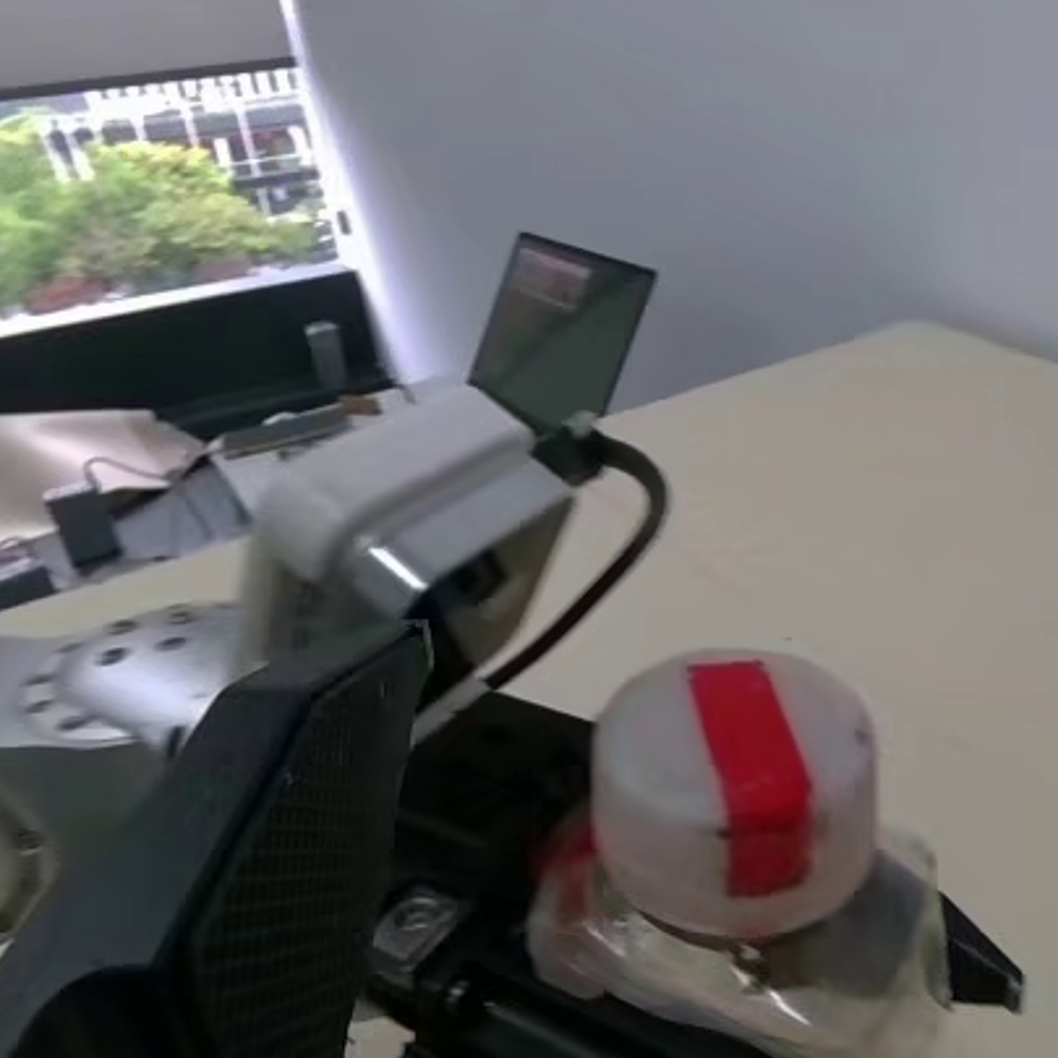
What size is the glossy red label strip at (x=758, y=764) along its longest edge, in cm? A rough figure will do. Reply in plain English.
The longest side of the glossy red label strip at (x=758, y=764) is approximately 3 centimetres.
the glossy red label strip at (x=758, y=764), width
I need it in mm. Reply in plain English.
The true width of the glossy red label strip at (x=758, y=764) is 11 millimetres.
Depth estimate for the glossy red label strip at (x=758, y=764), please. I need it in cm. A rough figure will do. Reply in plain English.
Along the camera's viewing axis, the glossy red label strip at (x=758, y=764) is 12 centimetres out.
